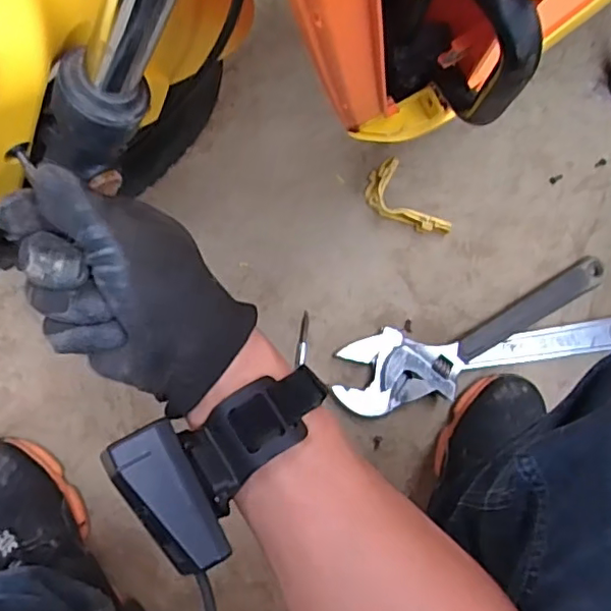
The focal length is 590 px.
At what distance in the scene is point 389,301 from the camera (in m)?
0.665

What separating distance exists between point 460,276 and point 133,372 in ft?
1.544

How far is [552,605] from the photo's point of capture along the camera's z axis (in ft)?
0.807

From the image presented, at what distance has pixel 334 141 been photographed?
66.8 centimetres

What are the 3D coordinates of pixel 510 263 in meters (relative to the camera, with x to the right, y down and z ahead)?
(0.237, -0.049, 0.679)

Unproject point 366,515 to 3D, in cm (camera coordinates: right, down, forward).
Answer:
(2.7, 9.3, 26.1)

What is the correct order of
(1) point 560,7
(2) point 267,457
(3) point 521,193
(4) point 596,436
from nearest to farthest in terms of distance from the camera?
(4) point 596,436
(2) point 267,457
(1) point 560,7
(3) point 521,193

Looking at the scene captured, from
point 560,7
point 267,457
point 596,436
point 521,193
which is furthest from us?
point 521,193

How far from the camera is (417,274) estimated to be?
673mm

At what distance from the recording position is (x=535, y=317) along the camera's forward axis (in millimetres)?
651

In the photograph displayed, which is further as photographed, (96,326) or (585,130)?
(585,130)

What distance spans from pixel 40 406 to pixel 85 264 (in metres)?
0.390

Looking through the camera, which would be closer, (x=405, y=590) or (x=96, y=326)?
(x=405, y=590)

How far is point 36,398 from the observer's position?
609 millimetres

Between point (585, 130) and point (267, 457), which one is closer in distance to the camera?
point (267, 457)

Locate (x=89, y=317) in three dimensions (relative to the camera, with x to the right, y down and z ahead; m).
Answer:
(-0.104, 0.006, 0.284)

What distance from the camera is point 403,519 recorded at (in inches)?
10.35

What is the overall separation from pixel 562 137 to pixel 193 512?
0.642 metres

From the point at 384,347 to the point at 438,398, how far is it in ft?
0.279

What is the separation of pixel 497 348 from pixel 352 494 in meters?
0.452

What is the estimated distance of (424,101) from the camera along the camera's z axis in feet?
1.401

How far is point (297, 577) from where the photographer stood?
0.259m

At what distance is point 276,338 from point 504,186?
1.055 ft
